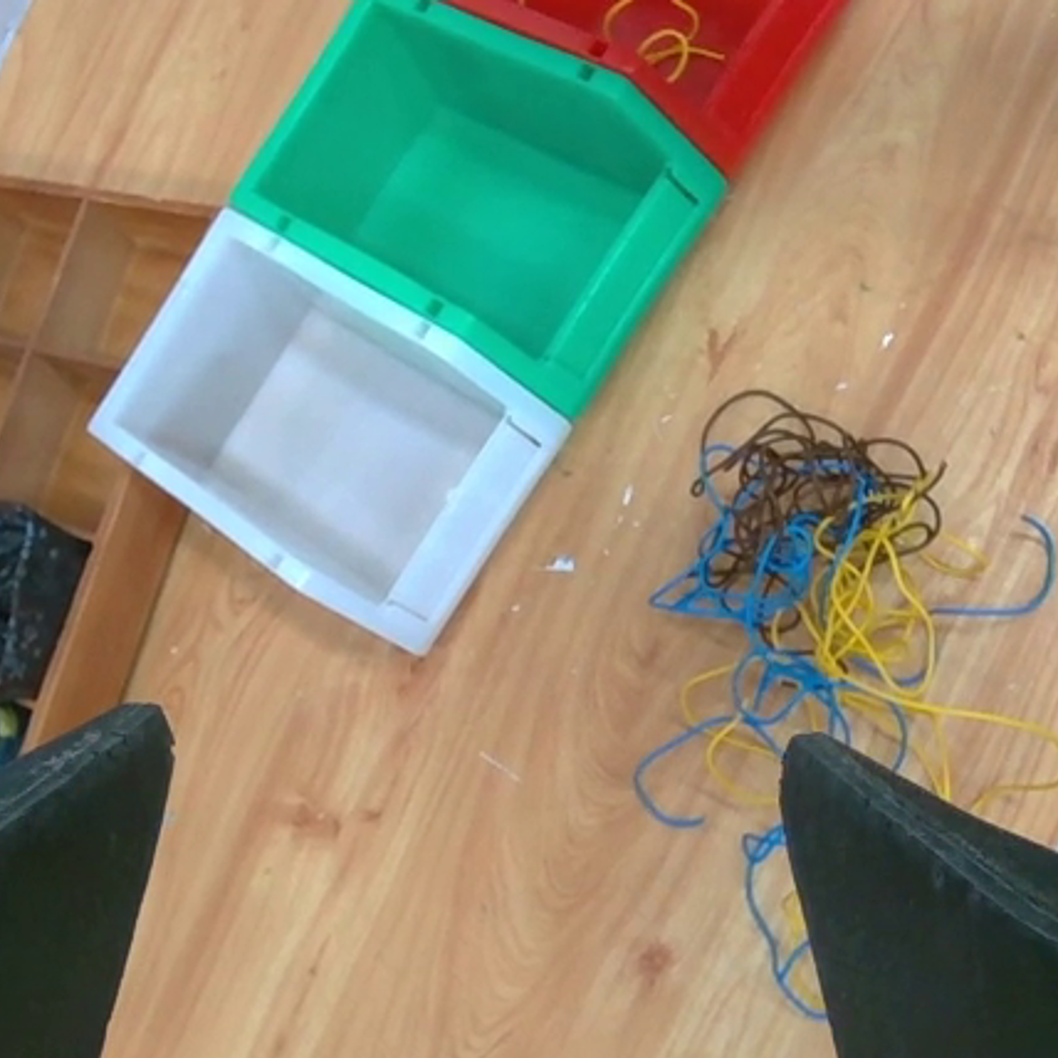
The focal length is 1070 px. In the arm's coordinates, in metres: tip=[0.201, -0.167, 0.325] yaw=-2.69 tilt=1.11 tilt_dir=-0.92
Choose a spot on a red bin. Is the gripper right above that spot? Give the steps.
Red bin: at (715, 75)
Spot straight below the gripper: (765, 797)
Offset right in the image ≈ -0.008 m
Offset up in the image ≈ 0.324 m
Image right, in the arm's axes = (cos(yaw), sin(yaw)) = (cos(-2.69), sin(-2.69)) = (-0.900, -0.436)
Image up, in the arm's axes = (-sin(yaw), cos(yaw)) = (0.436, -0.900)
Move = offset right · image right + offset up · image up = -0.008 · (-0.900, -0.436) + 0.324 · (0.436, -0.900) = (0.148, -0.288) m
Goal = tip + move = (0.201, -0.167) + (0.148, -0.288) = (0.349, -0.455) m
Distance to move = √(0.148² + (-0.288)²) = 0.324 m
Lined up (within 0.02 m)? 0.324 ≥ 0.02, so no
